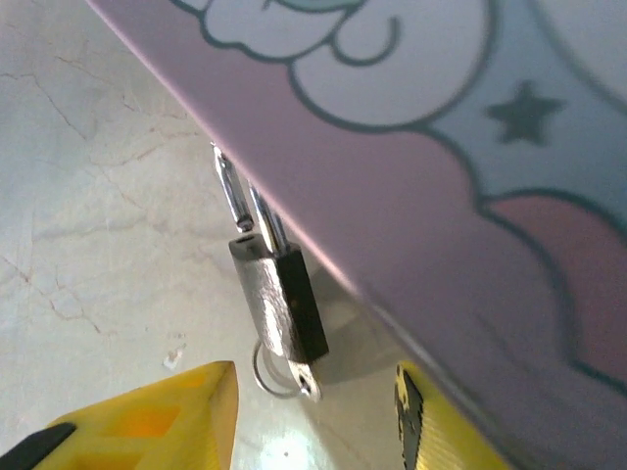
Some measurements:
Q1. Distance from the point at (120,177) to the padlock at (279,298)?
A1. ~9.8 cm

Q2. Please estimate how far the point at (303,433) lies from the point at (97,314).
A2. ~9.4 cm

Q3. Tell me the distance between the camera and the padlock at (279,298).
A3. ~9.9 cm

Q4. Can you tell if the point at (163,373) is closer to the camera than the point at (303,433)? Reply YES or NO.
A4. NO

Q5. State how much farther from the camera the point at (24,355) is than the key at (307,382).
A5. ~5.0 cm

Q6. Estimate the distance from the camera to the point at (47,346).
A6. ~15.8 cm

